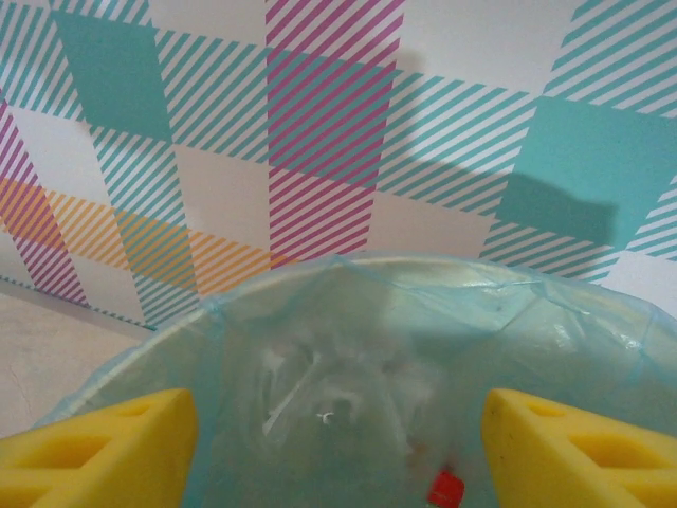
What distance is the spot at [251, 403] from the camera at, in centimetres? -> The estimated depth of the spot at [251, 403] from the camera is 17.1 cm.
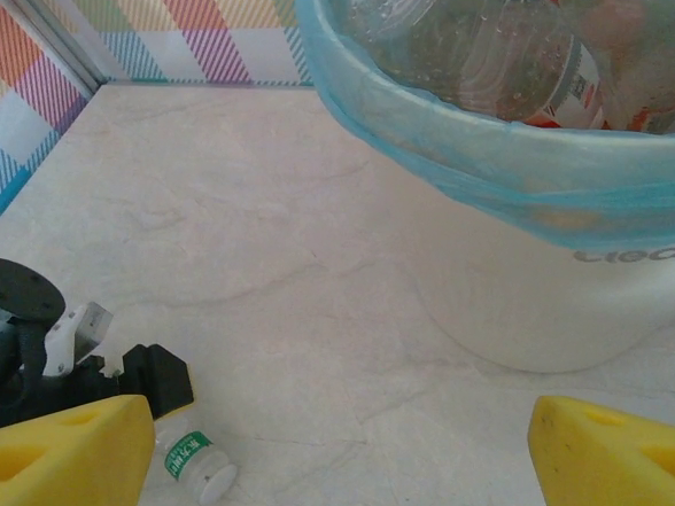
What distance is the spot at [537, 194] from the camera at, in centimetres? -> The estimated depth of the spot at [537, 194] from the camera is 14.9 cm.
